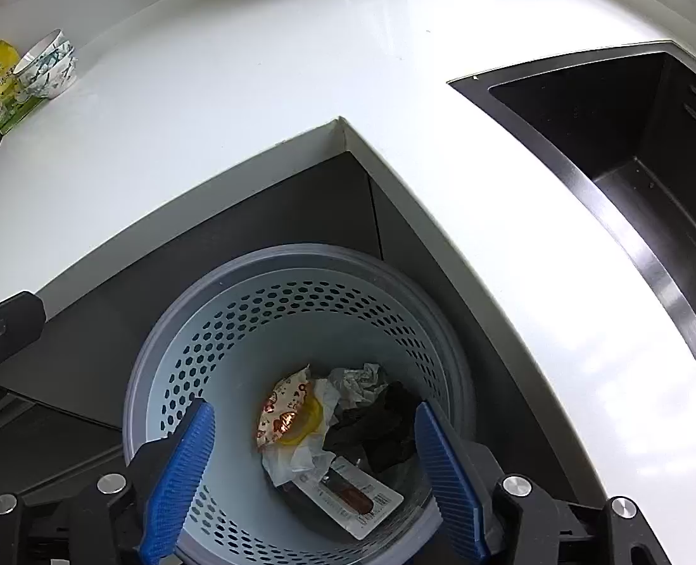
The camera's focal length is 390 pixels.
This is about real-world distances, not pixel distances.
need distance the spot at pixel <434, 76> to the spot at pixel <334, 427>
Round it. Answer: About 36 cm.
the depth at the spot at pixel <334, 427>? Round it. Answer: I'd say 40 cm.
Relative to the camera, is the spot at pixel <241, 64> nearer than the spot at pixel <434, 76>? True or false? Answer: False
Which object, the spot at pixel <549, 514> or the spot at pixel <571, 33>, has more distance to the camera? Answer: The spot at pixel <571, 33> lies farther out.
